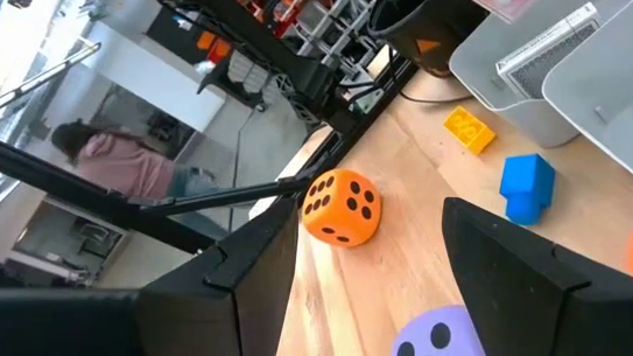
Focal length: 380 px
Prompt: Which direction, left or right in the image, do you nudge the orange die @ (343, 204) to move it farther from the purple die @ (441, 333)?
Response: left

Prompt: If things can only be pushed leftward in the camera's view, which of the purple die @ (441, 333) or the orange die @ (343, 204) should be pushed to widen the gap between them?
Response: the orange die

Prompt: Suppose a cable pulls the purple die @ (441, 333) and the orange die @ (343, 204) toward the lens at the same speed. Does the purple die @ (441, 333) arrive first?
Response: yes

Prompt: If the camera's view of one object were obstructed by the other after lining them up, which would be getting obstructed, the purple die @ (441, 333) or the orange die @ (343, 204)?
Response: the orange die

